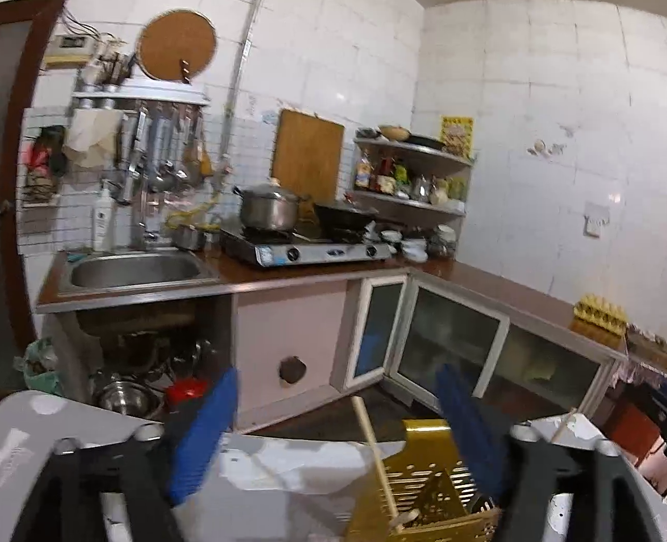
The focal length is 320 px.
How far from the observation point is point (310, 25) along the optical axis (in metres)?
1.387

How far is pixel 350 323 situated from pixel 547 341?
874mm

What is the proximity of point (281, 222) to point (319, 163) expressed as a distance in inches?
25.23

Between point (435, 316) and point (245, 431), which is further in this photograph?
point (435, 316)

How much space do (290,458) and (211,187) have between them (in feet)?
4.176

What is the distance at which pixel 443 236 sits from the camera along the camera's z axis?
1887 millimetres

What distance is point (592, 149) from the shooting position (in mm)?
1236

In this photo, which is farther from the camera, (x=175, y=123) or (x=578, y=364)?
(x=175, y=123)

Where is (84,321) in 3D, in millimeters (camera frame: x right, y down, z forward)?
(-753, 142, 747)

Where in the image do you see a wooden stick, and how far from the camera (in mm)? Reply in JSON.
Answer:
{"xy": [377, 460], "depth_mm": 227}

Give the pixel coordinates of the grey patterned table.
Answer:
(23, 441)

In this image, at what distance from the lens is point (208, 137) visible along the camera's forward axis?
127.5 centimetres

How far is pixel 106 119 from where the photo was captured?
33.44 inches

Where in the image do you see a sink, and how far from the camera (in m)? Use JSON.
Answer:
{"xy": [134, 271], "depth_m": 0.936}

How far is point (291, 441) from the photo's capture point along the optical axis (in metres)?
0.390

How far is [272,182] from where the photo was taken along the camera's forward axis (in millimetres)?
1231

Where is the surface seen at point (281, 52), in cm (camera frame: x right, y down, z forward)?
(-26.5, -112.4, 135.0)

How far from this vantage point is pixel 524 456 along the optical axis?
6.3 cm

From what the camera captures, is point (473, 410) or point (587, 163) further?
point (587, 163)

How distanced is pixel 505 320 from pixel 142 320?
1349mm

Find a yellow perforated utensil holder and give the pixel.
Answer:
(418,522)
